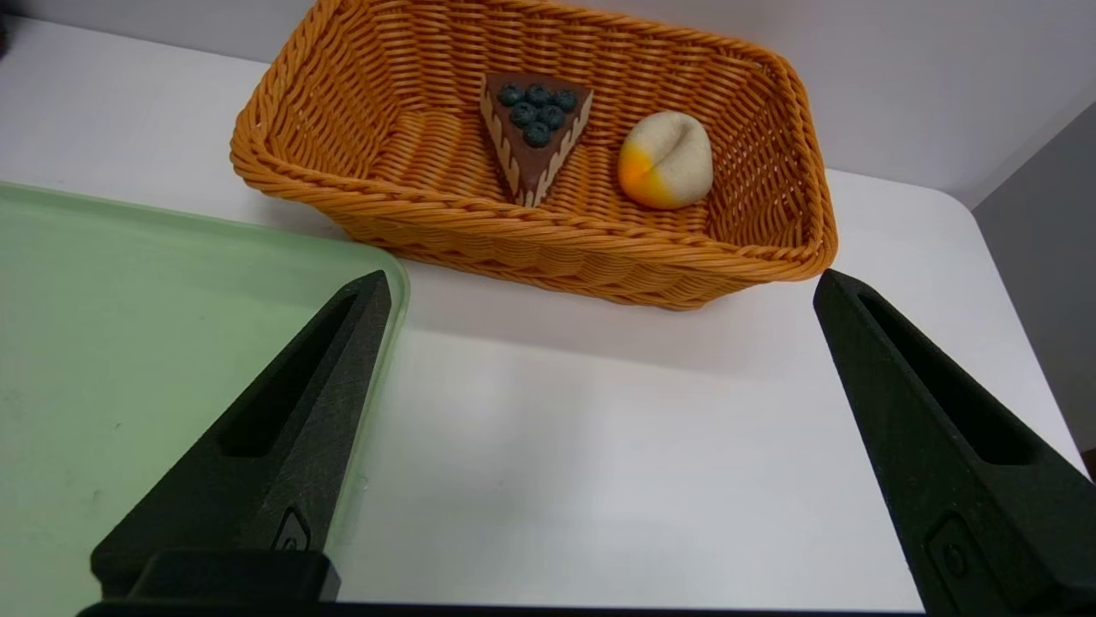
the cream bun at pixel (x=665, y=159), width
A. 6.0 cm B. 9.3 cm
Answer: A
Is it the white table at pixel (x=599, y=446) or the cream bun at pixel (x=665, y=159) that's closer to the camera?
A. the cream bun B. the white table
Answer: B
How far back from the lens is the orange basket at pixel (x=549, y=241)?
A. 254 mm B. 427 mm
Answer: A
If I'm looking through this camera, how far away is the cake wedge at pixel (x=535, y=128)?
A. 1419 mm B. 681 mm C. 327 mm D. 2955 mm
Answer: C
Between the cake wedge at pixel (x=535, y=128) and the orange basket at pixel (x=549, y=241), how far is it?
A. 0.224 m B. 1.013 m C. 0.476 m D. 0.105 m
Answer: D
